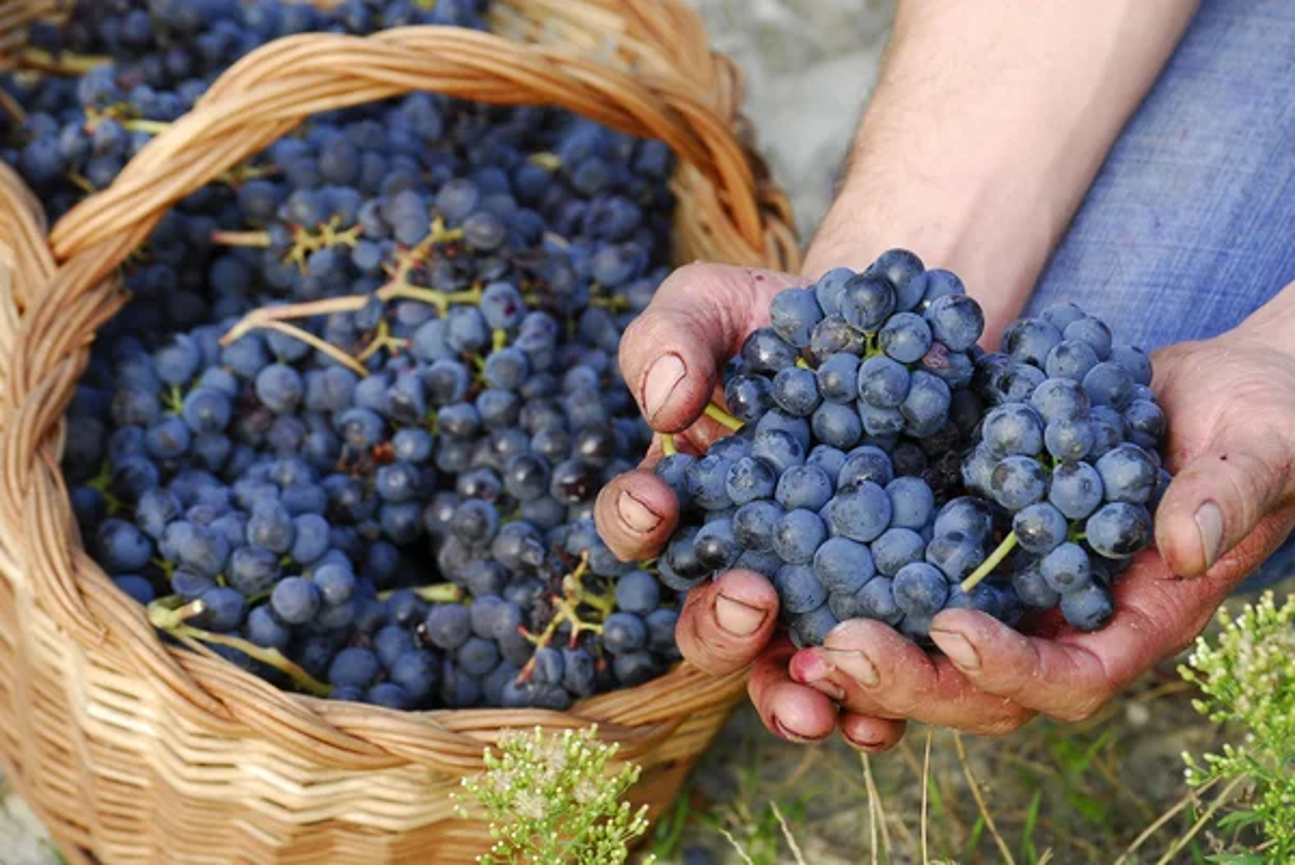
[request] how far away is the grape stem at (350, 300) from the basket handle at (393, 74)
[centimeters] Answer in JSON.
[reply] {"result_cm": 9.1}
[request] which one closer to camera, the grape stem at (350, 300) or the bunch of grapes at (920, 458)? Answer in JSON.
[reply] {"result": "bunch of grapes"}
[request] Could you work out the distance between the bunch of grapes at (920, 458) and the spot at (37, 523) in centimeters? Answer in JSON.
[reply] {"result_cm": 25.3}
[request] What depth does the camera see the basket handle at (393, 74) at in centimeters? Answer in JSON.
[reply] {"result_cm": 69.1}
